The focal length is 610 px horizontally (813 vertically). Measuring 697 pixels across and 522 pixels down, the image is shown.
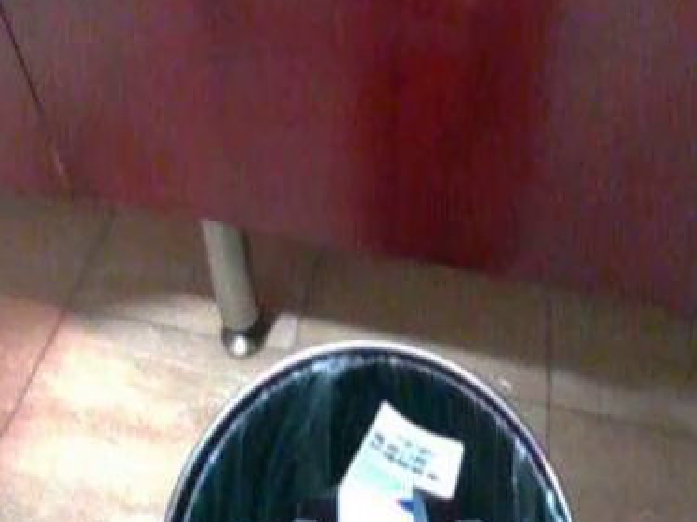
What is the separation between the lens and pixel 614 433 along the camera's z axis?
26.47 inches

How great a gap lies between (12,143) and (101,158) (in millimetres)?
91

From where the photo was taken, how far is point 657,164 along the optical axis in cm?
45.2

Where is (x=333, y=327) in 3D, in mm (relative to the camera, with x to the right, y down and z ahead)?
(-20, 65, 769)

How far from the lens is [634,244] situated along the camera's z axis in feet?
1.62

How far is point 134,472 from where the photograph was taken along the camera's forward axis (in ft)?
2.17

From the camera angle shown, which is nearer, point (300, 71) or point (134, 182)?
point (300, 71)

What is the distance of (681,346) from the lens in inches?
28.95

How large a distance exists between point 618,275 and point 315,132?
0.27 metres

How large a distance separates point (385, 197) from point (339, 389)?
167mm

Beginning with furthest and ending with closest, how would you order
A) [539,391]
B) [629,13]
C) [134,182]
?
[539,391] > [134,182] > [629,13]

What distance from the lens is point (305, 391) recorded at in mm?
395

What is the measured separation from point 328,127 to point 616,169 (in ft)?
0.74

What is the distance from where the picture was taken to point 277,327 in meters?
0.77

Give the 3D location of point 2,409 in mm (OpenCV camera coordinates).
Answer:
(-416, 134, 712)

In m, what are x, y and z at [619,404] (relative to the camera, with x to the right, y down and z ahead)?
(0.316, 0.126, 0.694)

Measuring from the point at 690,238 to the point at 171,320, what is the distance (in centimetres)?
58.9

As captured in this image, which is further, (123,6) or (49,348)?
(49,348)

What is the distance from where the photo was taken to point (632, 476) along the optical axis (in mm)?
644

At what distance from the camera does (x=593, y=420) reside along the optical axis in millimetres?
683

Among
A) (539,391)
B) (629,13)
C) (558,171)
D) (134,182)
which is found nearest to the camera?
(629,13)

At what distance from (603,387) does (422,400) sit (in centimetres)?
40.0

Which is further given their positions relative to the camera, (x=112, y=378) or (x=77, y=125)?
(x=112, y=378)
